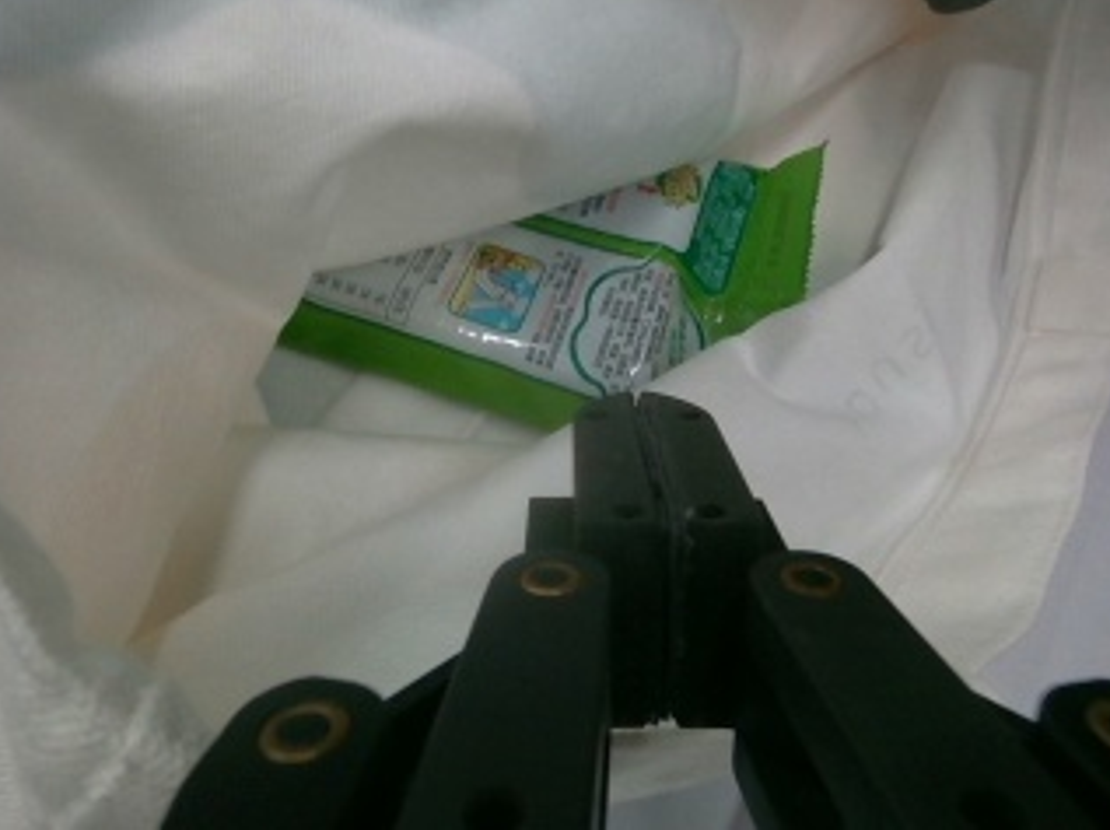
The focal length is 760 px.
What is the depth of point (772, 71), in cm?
22.8
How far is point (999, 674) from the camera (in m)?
0.214
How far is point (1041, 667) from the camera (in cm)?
21.8
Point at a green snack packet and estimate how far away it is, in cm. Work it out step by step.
Position in the image: (576, 306)
Endpoints: (364, 374), (813, 238)
Span in the image = √((813 - 364)² + (374 - 238)²) = 469 px
Real span ≈ 13.4 cm
Depth = focal length · real span / span in the image = 760 · 13.4 / 469 = 21.7 cm
